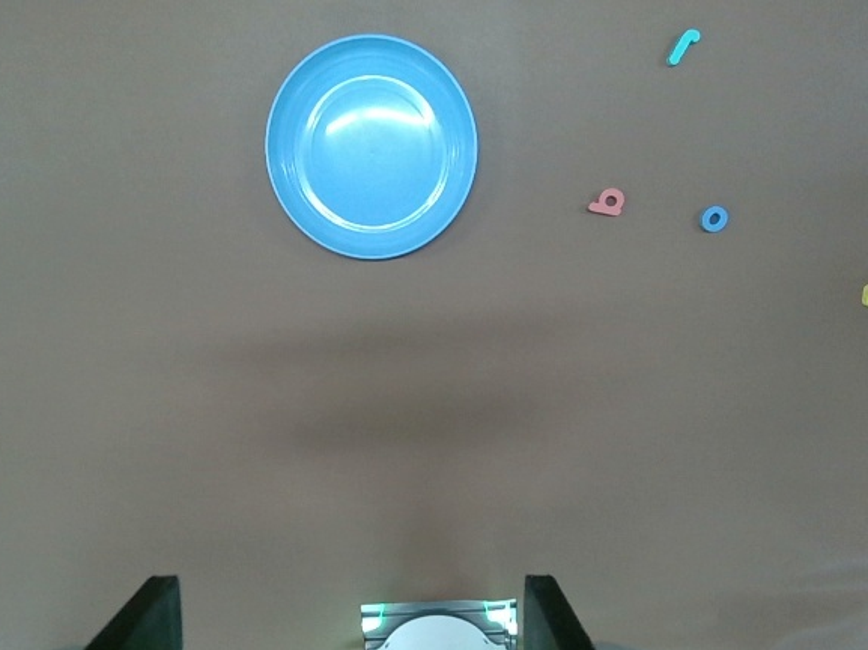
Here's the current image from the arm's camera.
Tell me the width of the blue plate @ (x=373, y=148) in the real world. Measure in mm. Approximately 199 mm.
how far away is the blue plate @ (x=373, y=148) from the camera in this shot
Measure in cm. Approximately 55.7 cm.
